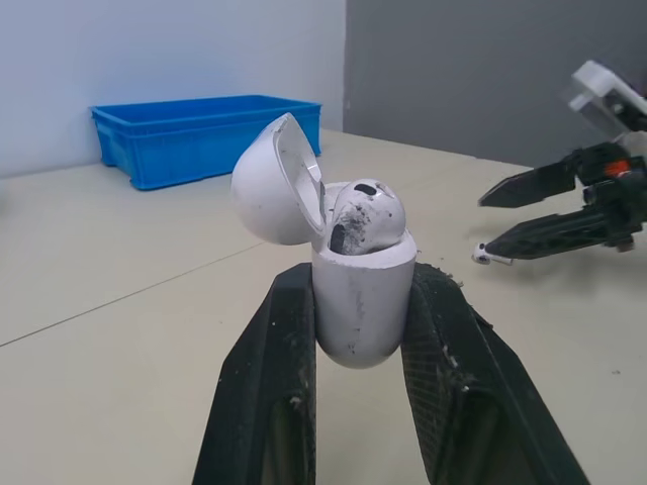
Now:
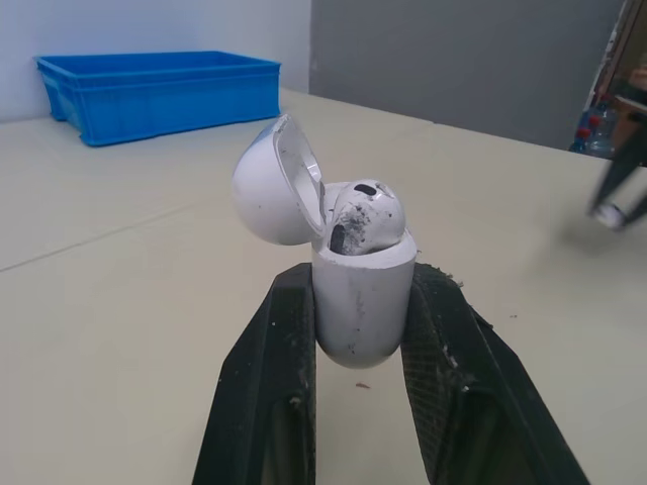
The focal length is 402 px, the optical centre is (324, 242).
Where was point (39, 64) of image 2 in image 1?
[94, 113]
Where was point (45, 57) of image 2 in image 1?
[100, 106]
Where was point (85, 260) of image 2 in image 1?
[144, 306]
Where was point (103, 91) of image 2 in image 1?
[155, 137]
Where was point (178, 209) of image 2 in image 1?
[231, 252]
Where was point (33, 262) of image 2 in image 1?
[94, 309]
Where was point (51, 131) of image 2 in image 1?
[103, 176]
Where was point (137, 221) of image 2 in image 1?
[192, 265]
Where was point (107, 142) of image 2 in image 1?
[157, 186]
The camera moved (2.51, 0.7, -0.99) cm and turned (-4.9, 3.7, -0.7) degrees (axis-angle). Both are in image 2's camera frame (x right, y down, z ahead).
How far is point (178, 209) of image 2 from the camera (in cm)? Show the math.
Match in image 1: (231, 252)
Lens distortion: small
Corrected for the turn = (231, 252) rotated by (4.9, -3.7, 0.7) degrees = (203, 216)
Shift in x = 203 - 178 = 25 px
Pixels from centre = 203 - 324 = -121 px
Depth = (focal length * move right - pixels from centre * move ahead) / shift = (402 * 2.51 - (-121) * (-0.99)) / 25 = (1009.02 - 119.79) / 25 = 889.23 / 25 = 35.6 cm
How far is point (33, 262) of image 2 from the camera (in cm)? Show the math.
Match in image 1: (94, 309)
Lens distortion: small
Corrected for the turn = (94, 309) rotated by (4.9, -3.7, 0.7) degrees = (60, 273)
Shift in x = 60 - 33 = 27 px
Pixels from centre = 60 - 324 = -264 px
Depth = (focal length * move right - pixels from centre * move ahead) / shift = (402 * 2.51 - (-264) * (-0.99)) / 27 = (1009.02 - 261.36) / 27 = 747.66 / 27 = 27.7 cm
